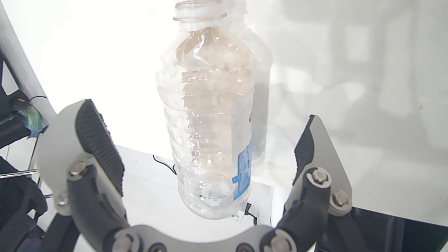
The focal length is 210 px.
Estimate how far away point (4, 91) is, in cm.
138.1
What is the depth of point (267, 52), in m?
0.148
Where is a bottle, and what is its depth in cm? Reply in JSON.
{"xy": [204, 78], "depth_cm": 17.6}
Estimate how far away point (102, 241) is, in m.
0.060
